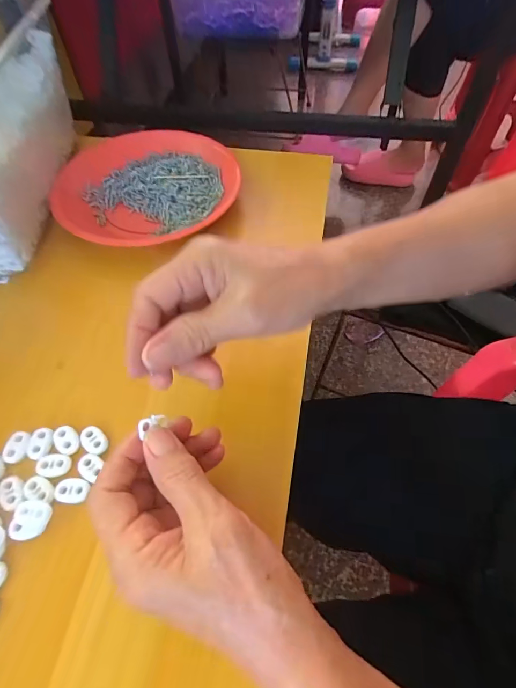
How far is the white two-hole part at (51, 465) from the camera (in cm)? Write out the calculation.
Endpoints: (35, 466), (71, 465)
Actual span ≈ 2.4 cm
Span in pixels = √((71 - 35)² + (466 - 465)²) = 36 px
Focal length ≈ 370 px
Distance from the camera = focal length × actual span / span in pixels = 370 × 2.4 / 36 = 24.7 cm
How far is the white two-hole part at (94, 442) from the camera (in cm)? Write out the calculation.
Endpoints: (94, 426), (94, 454)
Actual span ≈ 2.0 cm
Span in pixels = 454 - 426 = 28 px
Distance from the camera = focal length × actual span / span in pixels = 370 × 2.0 / 28 = 26.4 cm
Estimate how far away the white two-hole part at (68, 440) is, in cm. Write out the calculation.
Endpoints: (66, 425), (66, 455)
Actual span ≈ 2.1 cm
Span in pixels = 455 - 425 = 30 px
Distance from the camera = focal length × actual span / span in pixels = 370 × 2.1 / 30 = 25.9 cm
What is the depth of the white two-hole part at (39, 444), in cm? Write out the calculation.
Endpoints: (45, 427), (35, 461)
Actual span ≈ 2.5 cm
Span in pixels = √((45 - 35)² + (461 - 427)²) = 35 px
Distance from the camera = focal length × actual span / span in pixels = 370 × 2.5 / 35 = 26.4 cm
